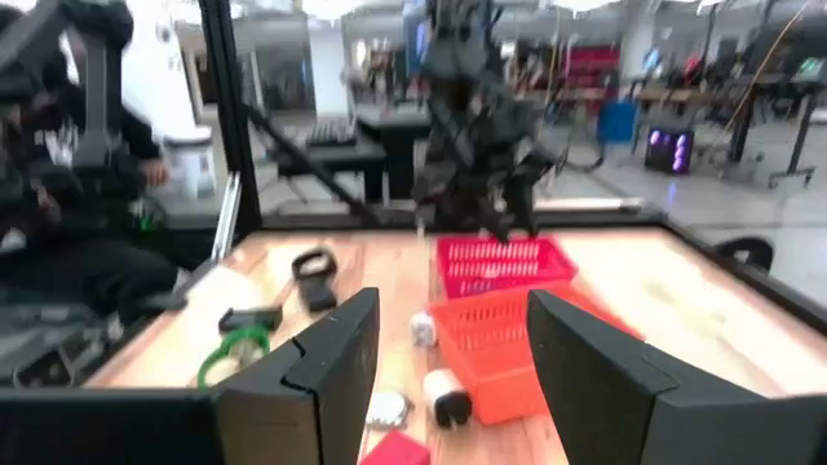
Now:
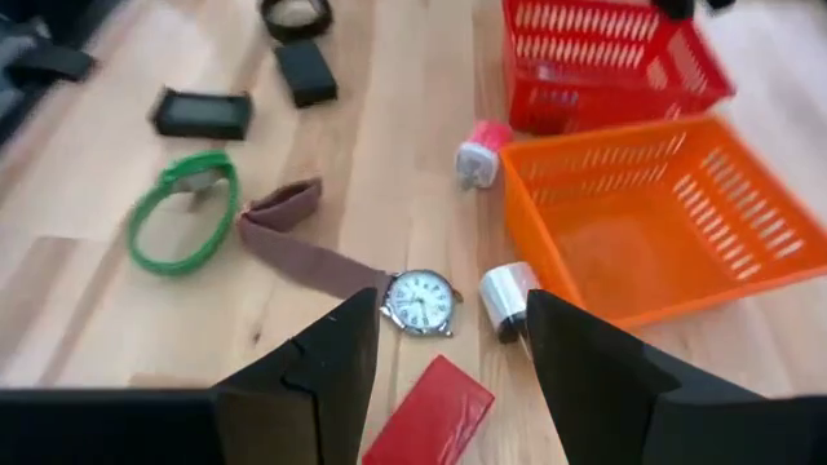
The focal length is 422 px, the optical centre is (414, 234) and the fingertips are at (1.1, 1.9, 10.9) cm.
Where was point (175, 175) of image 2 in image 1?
[229, 344]
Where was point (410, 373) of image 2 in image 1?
[374, 445]
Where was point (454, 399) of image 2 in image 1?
[401, 451]
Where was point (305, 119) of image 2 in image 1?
[315, 317]
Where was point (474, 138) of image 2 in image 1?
[420, 313]
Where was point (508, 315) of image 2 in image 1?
[440, 397]
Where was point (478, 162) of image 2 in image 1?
[424, 327]
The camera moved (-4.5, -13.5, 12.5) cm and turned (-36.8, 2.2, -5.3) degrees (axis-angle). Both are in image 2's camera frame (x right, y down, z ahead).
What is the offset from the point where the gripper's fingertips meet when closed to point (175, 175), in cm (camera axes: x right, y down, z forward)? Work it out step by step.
In image 1: (229, 344)
Lens distortion: small
With the camera's turn undone = (229, 344) rotated by (36.8, -2.2, 5.3) degrees = (201, 41)
Disparity in y = 41 − 175 = -134 px
Pixels from centre = 41 − 234 = -193 px
Depth = (focal length × move down − pixels from centre × move ahead) ÷ disparity = (422 × (-13.5) − (-193) × 12.5) ÷ (-134) = (-5697 − (-2412.5)) ÷ (-134) = -3284.5 ÷ (-134) = 24.5 cm
Right of the camera ≈ -14.0 cm
Down from the camera ≈ -3.5 cm
Offset = (right, down, depth) − fingertips = (-14.0, -3.5, 24.5) − (1.1, 1.9, 10.9) = (-15.1, -5.4, 13.6) cm
If I closed now, would that point be between the fingertips? no
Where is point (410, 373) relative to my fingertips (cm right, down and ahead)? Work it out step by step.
In image 1: (374, 445)
Lens distortion: small
With the camera's turn undone = (374, 445) rotated by (36.8, -2.2, 5.3) degrees = (356, 153)
Disparity in y = 153 − 373 = -220 px
Pixels from centre = 153 − 234 = -81 px
Depth = (focal length × move down − pixels from centre × move ahead) ÷ disparity = (422 × (-13.5) − (-81) × 12.5) ÷ (-220) = (-5697 − (-1012.5)) ÷ (-220) = -4684.5 ÷ (-220) = 21.3 cm
Right of the camera = (x − centre x) × depth ÷ focal length = (410 − 414) × 21.3 ÷ 422 = -0.2 cm
Down from the camera = (y − centre y) × depth ÷ focal length = (373 − 234) × 21.3 ÷ 422 = 7.0 cm
Offset = (right, down, depth) − fingertips = (-0.2, 7.0, 21.3) − (1.1, 1.9, 10.9) = (-1.3, 5.1, 10.4) cm
If I closed now, would that point be between the fingertips? no
